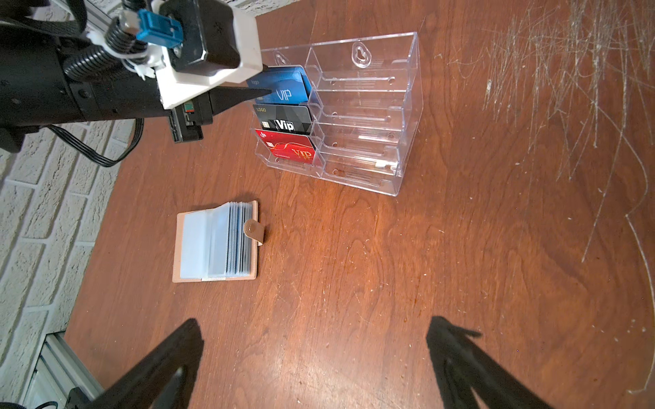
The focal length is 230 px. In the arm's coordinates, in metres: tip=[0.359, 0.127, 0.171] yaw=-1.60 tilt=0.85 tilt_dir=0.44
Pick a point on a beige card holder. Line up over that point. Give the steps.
Beige card holder: pixel (217, 242)
Where the gripper would land: (390, 295)
Offset right in the image ≈ -0.229 m
Offset up in the image ≈ 0.056 m
Image right, in the arm's axes = (cos(yaw), sin(yaw)) = (cos(-1.60), sin(-1.60)) = (-0.029, -1.000)
Image up, in the arm's axes = (-sin(yaw), cos(yaw)) = (1.000, -0.029)
Move = offset right × image right + offset up × image up = -0.229 × (-0.029, -1.000) + 0.056 × (1.000, -0.029) = (0.063, 0.227) m
Goal = tip + move = (0.359, 0.127) + (0.063, 0.227) = (0.422, 0.354) m
Distance to move = √(0.063² + 0.227²) = 0.236 m
Lined up to begin with (within 0.02 m)? 0.236 ≥ 0.02, so no
